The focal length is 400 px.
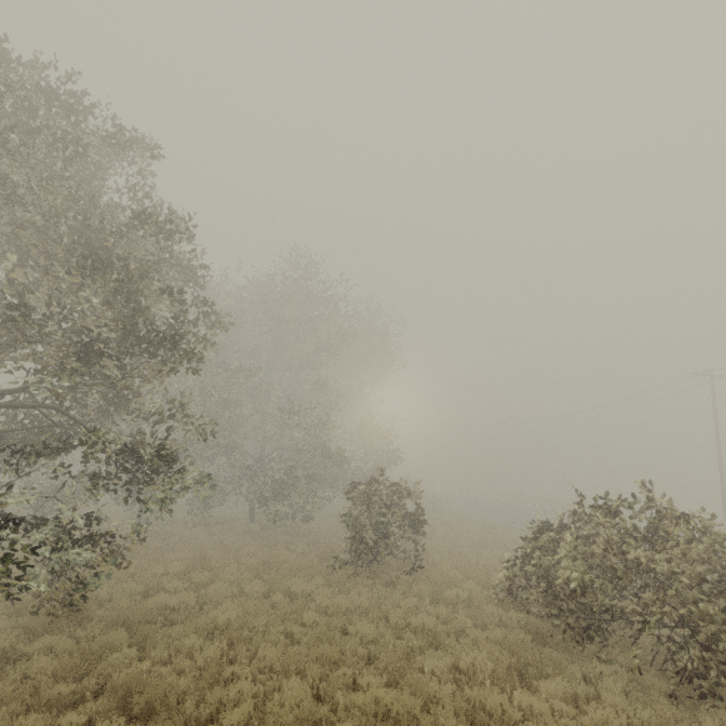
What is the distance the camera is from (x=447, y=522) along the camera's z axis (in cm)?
2772

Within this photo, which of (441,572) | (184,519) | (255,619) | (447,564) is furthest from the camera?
(184,519)

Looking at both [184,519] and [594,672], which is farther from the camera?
[184,519]

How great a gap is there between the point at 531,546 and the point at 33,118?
49.6 ft

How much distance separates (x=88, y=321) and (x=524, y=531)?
2885cm

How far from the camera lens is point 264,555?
15.3 m

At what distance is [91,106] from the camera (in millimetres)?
8928

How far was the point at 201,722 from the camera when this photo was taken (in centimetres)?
613

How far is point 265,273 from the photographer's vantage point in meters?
26.6

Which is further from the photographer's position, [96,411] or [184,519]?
[184,519]

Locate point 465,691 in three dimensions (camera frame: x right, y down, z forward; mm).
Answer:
(1793, 5737, 6958)

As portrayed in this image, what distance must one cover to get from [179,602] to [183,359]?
22.7 feet

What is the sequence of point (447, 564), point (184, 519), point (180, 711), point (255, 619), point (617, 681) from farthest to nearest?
point (184, 519) → point (447, 564) → point (255, 619) → point (617, 681) → point (180, 711)

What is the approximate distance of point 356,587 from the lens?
11.6m

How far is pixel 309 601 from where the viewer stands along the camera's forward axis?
11.4 m

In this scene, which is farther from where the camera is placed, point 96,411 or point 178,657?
point 96,411

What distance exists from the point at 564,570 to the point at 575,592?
0.46 metres

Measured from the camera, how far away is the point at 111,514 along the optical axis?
2702cm

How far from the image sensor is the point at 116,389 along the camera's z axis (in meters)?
10.3

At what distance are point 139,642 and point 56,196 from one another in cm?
875
